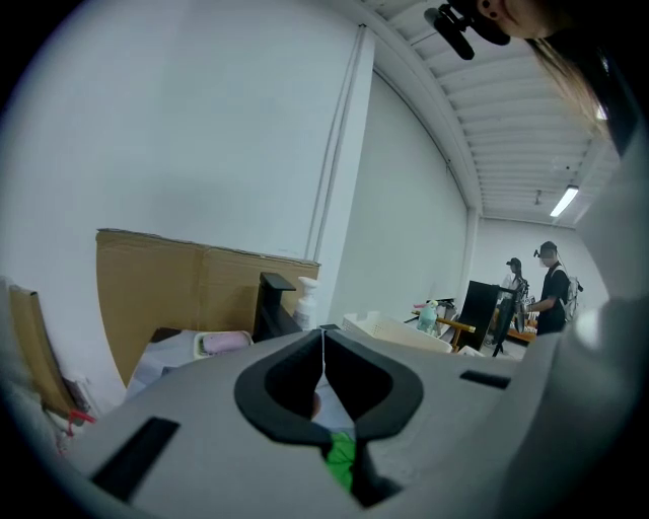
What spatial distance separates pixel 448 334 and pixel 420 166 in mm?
2757

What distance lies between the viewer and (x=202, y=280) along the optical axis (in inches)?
11.96

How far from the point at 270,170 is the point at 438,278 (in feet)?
7.666

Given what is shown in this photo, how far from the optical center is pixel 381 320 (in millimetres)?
665

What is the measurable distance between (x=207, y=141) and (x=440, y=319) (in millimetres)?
1296

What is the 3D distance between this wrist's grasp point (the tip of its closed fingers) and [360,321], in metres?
0.574

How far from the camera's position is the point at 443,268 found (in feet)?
6.206

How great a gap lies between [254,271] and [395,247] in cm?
102.0

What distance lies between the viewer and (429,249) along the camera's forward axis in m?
1.476

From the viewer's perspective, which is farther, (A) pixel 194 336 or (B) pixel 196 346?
(A) pixel 194 336

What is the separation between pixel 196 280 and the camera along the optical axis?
29.7 cm

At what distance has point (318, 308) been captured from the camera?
19.72 inches

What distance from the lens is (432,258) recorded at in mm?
1561

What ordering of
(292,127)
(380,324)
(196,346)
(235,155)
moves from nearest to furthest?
(196,346), (235,155), (292,127), (380,324)

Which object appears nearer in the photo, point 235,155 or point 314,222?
point 235,155

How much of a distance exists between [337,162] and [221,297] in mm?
529

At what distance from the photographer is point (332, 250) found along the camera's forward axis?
0.498m

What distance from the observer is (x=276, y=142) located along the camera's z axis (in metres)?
0.375

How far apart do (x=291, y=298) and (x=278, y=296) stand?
0.130m

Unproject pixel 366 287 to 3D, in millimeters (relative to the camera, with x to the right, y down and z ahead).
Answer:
(283, 200, 954)

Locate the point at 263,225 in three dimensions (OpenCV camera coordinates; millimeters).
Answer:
(-162, -85, 396)

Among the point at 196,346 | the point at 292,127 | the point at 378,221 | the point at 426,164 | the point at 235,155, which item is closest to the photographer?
the point at 196,346

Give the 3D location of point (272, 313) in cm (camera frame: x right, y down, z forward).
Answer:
(-9.4, 10.7, 26.7)

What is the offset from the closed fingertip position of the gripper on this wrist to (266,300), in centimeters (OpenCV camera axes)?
(-12.1, 3.5, 17.9)

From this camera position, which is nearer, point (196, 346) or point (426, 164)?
point (196, 346)

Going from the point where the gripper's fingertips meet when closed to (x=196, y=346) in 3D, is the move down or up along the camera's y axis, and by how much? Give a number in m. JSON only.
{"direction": "down", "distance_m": 0.121}

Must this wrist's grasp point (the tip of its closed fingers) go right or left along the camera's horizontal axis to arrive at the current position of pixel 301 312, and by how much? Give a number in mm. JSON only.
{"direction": "left", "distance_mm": 54}
